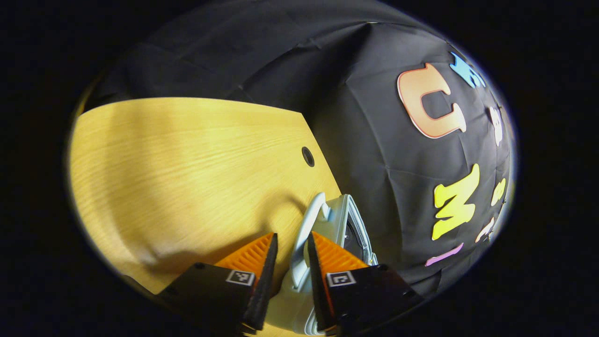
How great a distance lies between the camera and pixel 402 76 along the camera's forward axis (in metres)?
0.30

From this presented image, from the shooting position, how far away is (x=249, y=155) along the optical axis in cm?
17.3

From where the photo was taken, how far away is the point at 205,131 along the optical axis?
0.409ft

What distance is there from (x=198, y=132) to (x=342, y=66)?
0.47 metres

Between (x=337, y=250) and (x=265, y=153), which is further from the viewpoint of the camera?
(x=265, y=153)

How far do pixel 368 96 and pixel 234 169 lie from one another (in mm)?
430

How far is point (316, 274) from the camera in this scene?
72 millimetres

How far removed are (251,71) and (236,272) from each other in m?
0.56

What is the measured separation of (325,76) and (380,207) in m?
0.53

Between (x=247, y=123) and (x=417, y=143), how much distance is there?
0.47 meters

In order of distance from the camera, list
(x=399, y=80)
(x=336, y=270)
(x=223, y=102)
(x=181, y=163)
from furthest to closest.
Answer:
(x=399, y=80), (x=223, y=102), (x=181, y=163), (x=336, y=270)

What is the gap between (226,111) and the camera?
0.523 ft

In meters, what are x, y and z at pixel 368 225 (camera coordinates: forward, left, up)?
(0.492, -0.264, -0.237)

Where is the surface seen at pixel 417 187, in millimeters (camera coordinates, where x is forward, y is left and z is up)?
(384, -399, -64)

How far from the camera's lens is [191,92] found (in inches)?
14.42

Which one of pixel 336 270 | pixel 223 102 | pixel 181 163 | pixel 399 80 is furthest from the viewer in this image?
pixel 399 80

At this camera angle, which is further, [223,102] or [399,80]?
[399,80]

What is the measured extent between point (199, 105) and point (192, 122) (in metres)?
0.03

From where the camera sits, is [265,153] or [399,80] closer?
[265,153]

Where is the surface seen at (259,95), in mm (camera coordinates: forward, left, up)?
(471, 141, 315)

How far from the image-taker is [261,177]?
0.18 metres

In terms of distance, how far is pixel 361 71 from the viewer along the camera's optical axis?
1.096 ft

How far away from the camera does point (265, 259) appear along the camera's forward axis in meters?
0.09
